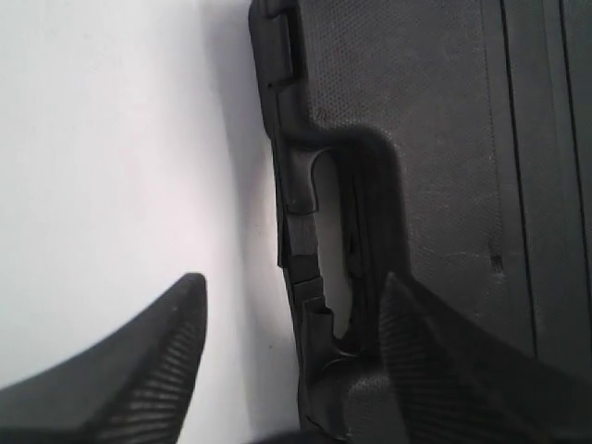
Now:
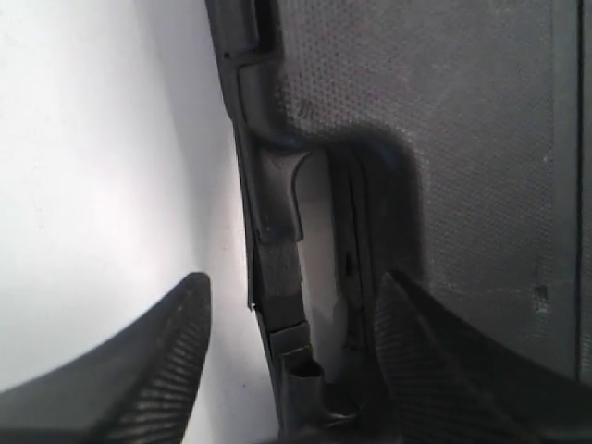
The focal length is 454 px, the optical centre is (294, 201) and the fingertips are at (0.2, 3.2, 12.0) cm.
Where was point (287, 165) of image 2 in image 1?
[308, 158]
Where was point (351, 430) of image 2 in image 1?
[354, 362]
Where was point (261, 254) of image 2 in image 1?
[289, 222]
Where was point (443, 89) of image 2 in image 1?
[413, 105]
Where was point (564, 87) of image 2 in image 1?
[500, 109]
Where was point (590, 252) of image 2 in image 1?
[532, 230]
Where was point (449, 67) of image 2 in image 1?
[416, 92]
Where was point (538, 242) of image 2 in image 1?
[490, 220]
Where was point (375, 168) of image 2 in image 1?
[368, 160]
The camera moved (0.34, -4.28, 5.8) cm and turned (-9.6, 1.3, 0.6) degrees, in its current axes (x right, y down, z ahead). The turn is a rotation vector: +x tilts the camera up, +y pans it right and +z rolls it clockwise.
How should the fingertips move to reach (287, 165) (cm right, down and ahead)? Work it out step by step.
In image 1: (308, 158)
Lens distortion: small
Corrected for the turn = (308, 158) rotated by (9.6, -1.3, -0.6) degrees = (297, 79)
Shift in y = 79 − 165 = -86 px
Pixels from centre = 79 − 201 = -122 px
Depth = (focal length × move down − pixels from centre × move ahead) / shift = (454 × (-4.28) − (-122) × 5.8) / (-86) = (-1943.12 − (-707.6)) / (-86) = -1235.52 / (-86) = 14.4 cm
Right of the camera = (x − centre x) × depth / focal length = (287 − 294) × 14.4 / 454 = -0.2 cm
Down from the camera = (y − centre y) × depth / focal length = (165 − 201) × 14.4 / 454 = -1.1 cm
Offset = (right, down, depth) − fingertips = (-0.2, -1.1, 14.4) − (0.2, 3.2, 12.0) = (-0.4, -4.3, 2.4) cm
Between the fingers? no
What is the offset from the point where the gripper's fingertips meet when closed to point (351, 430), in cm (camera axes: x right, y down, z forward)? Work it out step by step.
In image 1: (354, 362)
Lens distortion: small
Corrected for the turn = (354, 362) rotated by (9.6, -1.3, -0.6) degrees = (342, 280)
Shift in y = 280 − 430 = -150 px
Pixels from centre = 280 − 201 = 79 px
Depth = (focal length × move down − pixels from centre × move ahead) / shift = (454 × (-4.28) − 79 × 5.8) / (-150) = (-1943.12 − 458.2) / (-150) = -2401.32 / (-150) = 16.0 cm
Right of the camera = (x − centre x) × depth / focal length = (351 − 294) × 16.0 / 454 = 2.0 cm
Down from the camera = (y − centre y) × depth / focal length = (430 − 201) × 16.0 / 454 = 8.1 cm
Offset = (right, down, depth) − fingertips = (2.0, 8.1, 16.0) − (0.2, 3.2, 12.0) = (1.8, 4.9, 4.0) cm
Between the fingers? no
